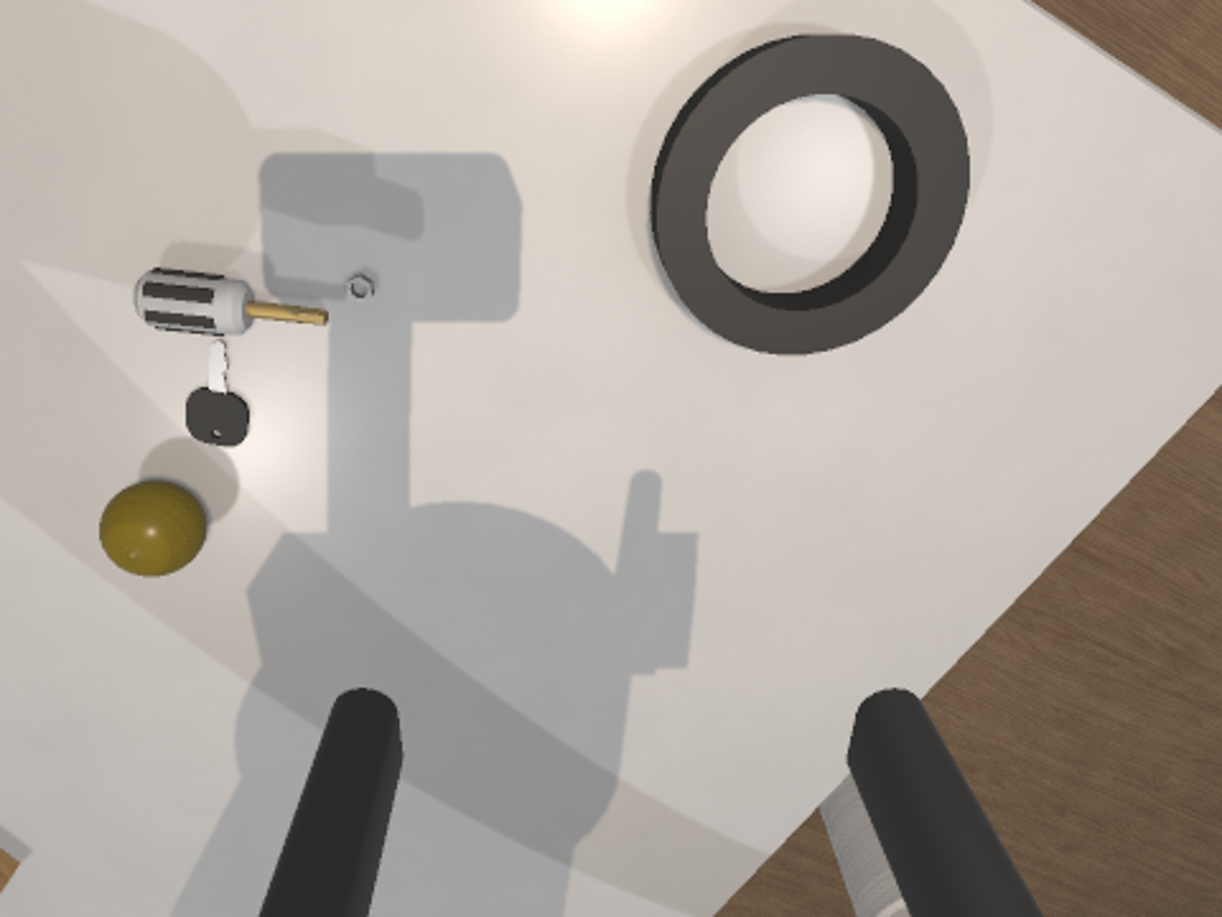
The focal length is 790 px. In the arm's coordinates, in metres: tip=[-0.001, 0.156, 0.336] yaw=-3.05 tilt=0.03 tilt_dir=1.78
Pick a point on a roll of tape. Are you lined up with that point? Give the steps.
Roll of tape: pixel (902, 233)
Going straight down, the gripper lands at: (580, 285)
Error right in the image ≈ 0.119 m
Error up in the image ≈ 0.026 m
Image right, in the arm's axes = (cos(yaw), sin(yaw)) = (cos(-3.05), sin(-3.05)) = (-0.996, -0.091)
Image up, in the arm's axes = (-sin(yaw), cos(yaw)) = (0.091, -0.996)
Move = error right * image right + error up * image up = 0.119 * (-0.996, -0.091) + 0.026 * (0.091, -0.996) = (-0.116, -0.037) m
Target = tip + move = (-0.001, 0.156) + (-0.116, -0.037) = (-0.117, 0.119) m
Distance to move = sqrt((-0.116)^2 + (-0.037)^2) = 0.122 m
Lined up (within 0.02 m)? 0.122 >= 0.02, so no
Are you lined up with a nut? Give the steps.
Nut: pixel (355, 294)
Going straight down, the gripper lands at: (580, 285)
Error right in the image ≈ -0.092 m
Error up in the image ≈ -0.003 m
Image right, in the arm's axes = (cos(yaw), sin(yaw)) = (cos(-3.05), sin(-3.05)) = (-0.996, -0.091)
Image up, in the arm's axes = (-sin(yaw), cos(yaw)) = (0.091, -0.996)
Move = error right * image right + error up * image up = -0.092 * (-0.996, -0.091) + (-0.003) * (0.091, -0.996) = (0.091, 0.011) m
Target = tip + move = (-0.001, 0.156) + (0.091, 0.011) = (0.090, 0.167) m
Distance to move = sqrt(0.091^2 + 0.011^2) = 0.092 m
Lined up (within 0.02 m)? 0.092 >= 0.02, so no
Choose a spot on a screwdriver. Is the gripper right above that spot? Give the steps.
Screwdriver: pixel (210, 304)
Going straight down, the gripper lands at: (580, 285)
Error right in the image ≈ -0.143 m
Error up in the image ≈ -0.002 m
Image right, in the arm's axes = (cos(yaw), sin(yaw)) = (cos(-3.05), sin(-3.05)) = (-0.996, -0.091)
Image up, in the arm's axes = (-sin(yaw), cos(yaw)) = (0.091, -0.996)
Move = error right * image right + error up * image up = -0.143 * (-0.996, -0.091) + (-0.002) * (0.091, -0.996) = (0.142, 0.015) m
Target = tip + move = (-0.001, 0.156) + (0.142, 0.015) = (0.141, 0.171) m
Distance to move = sqrt(0.142^2 + 0.015^2) = 0.143 m
Lined up (within 0.02 m)? 0.143 >= 0.02, so no
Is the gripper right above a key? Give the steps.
Key: pixel (217, 406)
Going straight down, the gripper lands at: (580, 285)
Error right in the image ≈ -0.156 m
Error up in the image ≈ -0.053 m
Image right, in the arm's axes = (cos(yaw), sin(yaw)) = (cos(-3.05), sin(-3.05)) = (-0.996, -0.091)
Image up, in the arm's axes = (-sin(yaw), cos(yaw)) = (0.091, -0.996)
Move = error right * image right + error up * image up = -0.156 * (-0.996, -0.091) + (-0.053) * (0.091, -0.996) = (0.151, 0.067) m
Target = tip + move = (-0.001, 0.156) + (0.151, 0.067) = (0.150, 0.223) m
Distance to move = sqrt(0.151^2 + 0.067^2) = 0.165 m
Lined up (within 0.02 m)? 0.165 >= 0.02, so no
